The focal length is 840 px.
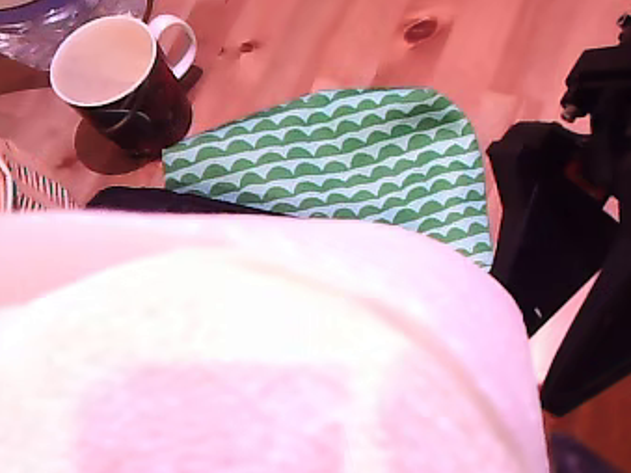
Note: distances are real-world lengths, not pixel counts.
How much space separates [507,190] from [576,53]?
37.7cm

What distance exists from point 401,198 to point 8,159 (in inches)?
10.37

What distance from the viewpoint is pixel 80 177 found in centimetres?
70.5

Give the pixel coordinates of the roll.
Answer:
[179,378]

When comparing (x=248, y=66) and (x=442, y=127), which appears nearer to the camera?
(x=442, y=127)

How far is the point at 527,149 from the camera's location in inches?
11.52

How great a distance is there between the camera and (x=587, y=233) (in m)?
0.30

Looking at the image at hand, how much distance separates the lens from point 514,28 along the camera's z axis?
66.3cm

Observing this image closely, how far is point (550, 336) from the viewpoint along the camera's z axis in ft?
0.95

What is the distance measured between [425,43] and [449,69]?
0.03 meters

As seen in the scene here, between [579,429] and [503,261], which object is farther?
[579,429]

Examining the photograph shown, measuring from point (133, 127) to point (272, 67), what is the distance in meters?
0.13

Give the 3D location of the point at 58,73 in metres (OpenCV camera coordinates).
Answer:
(-0.187, -0.119, 0.656)

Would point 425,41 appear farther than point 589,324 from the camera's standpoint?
Yes

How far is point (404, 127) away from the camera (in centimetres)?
59.4

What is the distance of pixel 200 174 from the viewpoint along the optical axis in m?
0.61

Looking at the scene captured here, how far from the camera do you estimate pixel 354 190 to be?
0.61m

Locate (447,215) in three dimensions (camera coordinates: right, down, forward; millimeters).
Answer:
(91, -15, 575)
